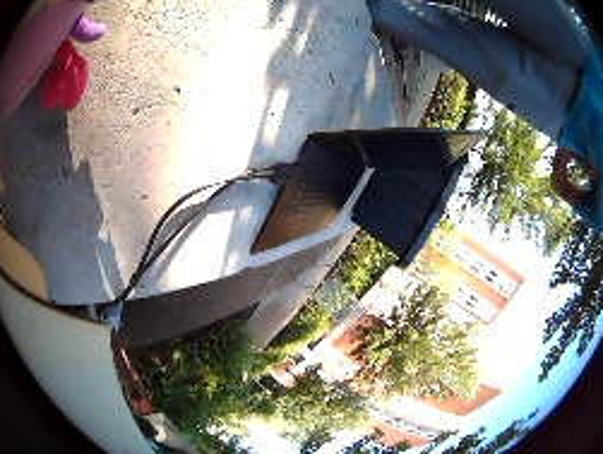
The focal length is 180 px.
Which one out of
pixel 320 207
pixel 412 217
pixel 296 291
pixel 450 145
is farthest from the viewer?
pixel 296 291

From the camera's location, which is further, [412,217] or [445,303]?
[445,303]

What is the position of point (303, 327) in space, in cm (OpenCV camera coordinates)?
(6.4, 308.8, 531.1)

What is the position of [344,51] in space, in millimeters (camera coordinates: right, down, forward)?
(69, -263, 186)

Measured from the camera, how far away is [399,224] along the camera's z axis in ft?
2.07

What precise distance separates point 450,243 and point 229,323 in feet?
20.59

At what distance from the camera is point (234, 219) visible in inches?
10.44

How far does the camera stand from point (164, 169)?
13.8cm

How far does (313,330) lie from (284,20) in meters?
6.01

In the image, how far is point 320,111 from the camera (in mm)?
240

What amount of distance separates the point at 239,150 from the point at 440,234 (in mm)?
6602

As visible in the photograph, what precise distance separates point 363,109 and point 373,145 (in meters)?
0.17

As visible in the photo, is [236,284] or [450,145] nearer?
[450,145]

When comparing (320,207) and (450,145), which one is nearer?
(450,145)

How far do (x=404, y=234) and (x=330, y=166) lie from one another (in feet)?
1.48

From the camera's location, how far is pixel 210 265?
0.30 m

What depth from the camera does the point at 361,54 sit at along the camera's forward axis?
0.700 ft

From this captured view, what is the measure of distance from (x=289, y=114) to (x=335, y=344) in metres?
6.32

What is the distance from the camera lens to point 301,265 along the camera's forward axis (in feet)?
8.22

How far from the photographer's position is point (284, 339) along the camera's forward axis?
17.743 ft

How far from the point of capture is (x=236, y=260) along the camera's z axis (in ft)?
1.14

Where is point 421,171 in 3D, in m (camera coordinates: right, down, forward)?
(0.438, -0.178, 0.553)

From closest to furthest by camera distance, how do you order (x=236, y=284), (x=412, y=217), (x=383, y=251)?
1. (x=412, y=217)
2. (x=236, y=284)
3. (x=383, y=251)
